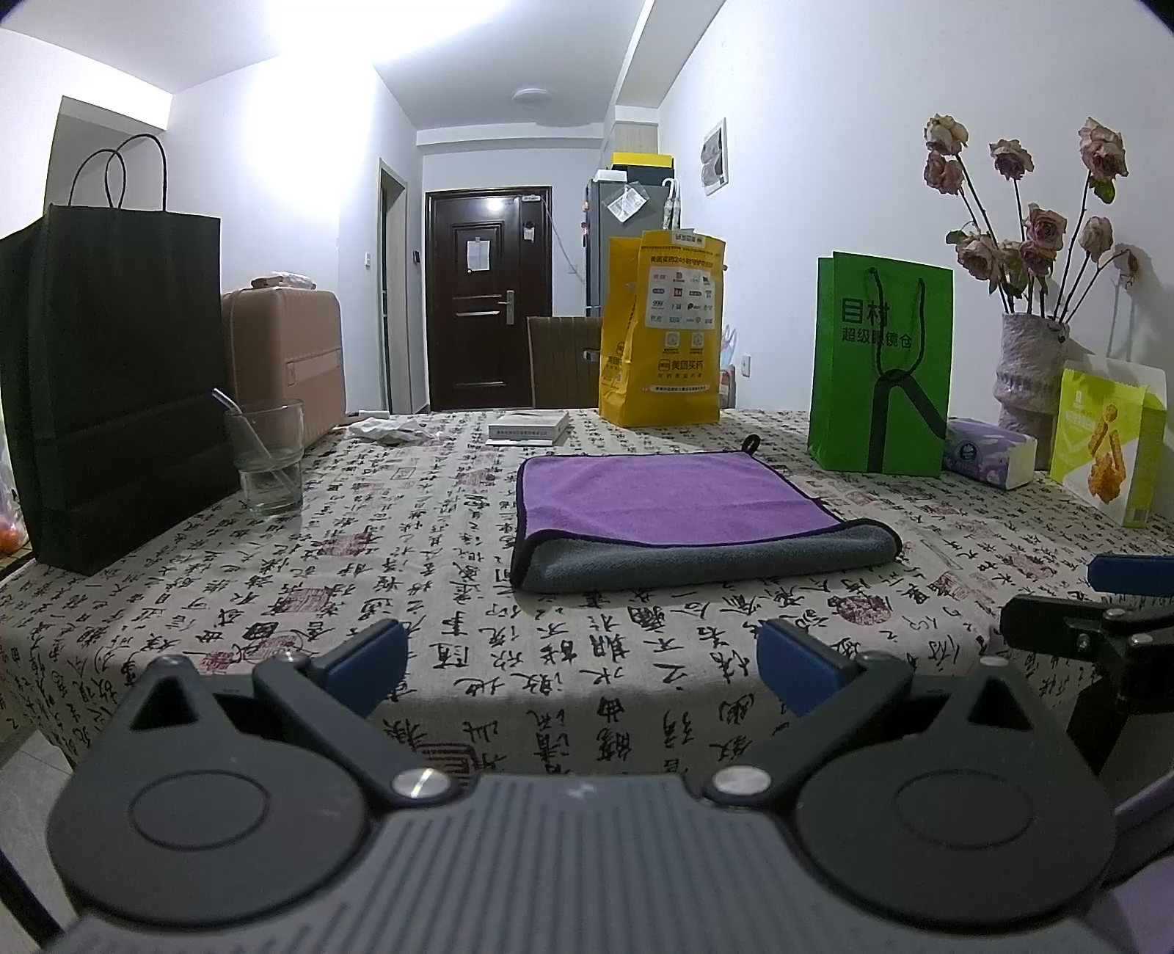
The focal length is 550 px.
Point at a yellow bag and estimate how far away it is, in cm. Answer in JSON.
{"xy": [662, 316], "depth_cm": 78.0}
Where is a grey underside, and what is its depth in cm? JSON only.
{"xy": [560, 564], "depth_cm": 35.7}
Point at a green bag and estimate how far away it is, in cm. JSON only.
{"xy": [886, 316], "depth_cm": 56.4}
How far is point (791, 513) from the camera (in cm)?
48.2
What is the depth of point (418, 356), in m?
4.645
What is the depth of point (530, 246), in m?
4.628
